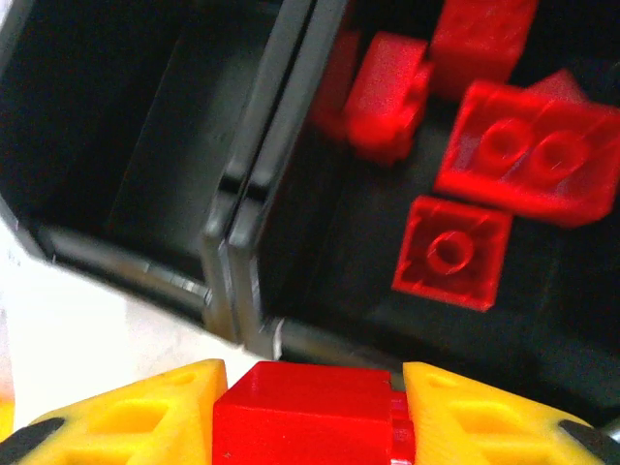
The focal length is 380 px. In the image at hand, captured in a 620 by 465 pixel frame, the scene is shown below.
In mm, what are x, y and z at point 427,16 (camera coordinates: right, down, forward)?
(54, -101, 174)

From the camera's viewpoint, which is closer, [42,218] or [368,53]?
[368,53]

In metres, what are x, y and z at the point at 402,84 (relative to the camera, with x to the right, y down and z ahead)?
(0.033, -0.054, 0.137)

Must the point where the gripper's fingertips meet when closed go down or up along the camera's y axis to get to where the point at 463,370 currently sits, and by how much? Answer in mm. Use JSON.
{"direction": "down", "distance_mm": 21}

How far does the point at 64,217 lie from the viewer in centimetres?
18.7

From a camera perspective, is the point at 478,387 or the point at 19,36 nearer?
the point at 478,387

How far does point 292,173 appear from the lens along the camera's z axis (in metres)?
0.12

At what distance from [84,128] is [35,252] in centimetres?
6.3

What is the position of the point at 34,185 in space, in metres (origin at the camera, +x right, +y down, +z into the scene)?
(-0.123, -0.022, 0.168)

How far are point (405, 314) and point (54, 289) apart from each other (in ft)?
0.64

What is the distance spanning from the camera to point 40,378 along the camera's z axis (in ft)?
0.69

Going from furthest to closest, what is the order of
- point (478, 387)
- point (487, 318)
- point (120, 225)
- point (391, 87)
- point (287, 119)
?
point (120, 225), point (487, 318), point (391, 87), point (287, 119), point (478, 387)

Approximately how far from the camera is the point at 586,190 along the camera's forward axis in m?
0.12

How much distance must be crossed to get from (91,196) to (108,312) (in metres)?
0.06

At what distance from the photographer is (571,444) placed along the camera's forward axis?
0.06 m

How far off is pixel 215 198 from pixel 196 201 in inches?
3.70

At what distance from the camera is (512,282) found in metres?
0.16

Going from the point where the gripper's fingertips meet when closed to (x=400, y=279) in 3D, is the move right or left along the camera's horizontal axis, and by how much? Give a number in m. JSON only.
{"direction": "right", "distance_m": 0.031}

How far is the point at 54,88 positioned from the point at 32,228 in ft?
0.20

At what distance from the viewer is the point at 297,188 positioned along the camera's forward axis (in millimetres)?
124

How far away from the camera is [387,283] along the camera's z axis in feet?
0.57

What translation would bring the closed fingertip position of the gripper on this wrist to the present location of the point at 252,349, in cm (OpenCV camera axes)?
(-2.3, 0.8, 5.4)

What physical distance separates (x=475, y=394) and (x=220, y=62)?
20.7 centimetres

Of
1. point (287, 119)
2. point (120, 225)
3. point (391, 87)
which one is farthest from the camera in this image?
point (120, 225)

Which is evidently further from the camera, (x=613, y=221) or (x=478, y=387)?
(x=613, y=221)

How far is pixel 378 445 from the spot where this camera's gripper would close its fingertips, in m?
0.03

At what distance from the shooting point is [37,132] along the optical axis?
16.2 cm
